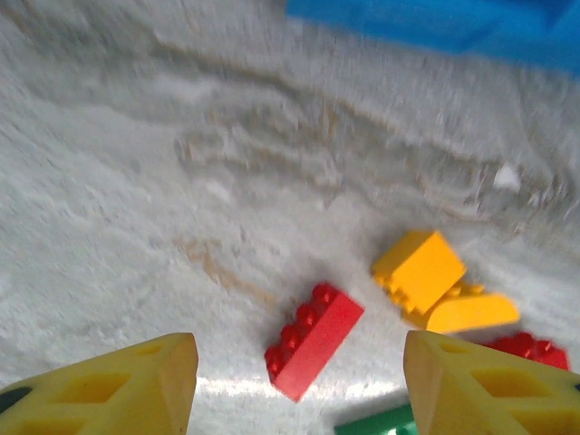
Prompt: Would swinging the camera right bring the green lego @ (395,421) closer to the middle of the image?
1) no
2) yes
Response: 2)

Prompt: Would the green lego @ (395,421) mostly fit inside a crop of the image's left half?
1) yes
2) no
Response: 2)

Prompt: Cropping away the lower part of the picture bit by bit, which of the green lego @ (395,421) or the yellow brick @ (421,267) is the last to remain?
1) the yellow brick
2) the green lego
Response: 1)

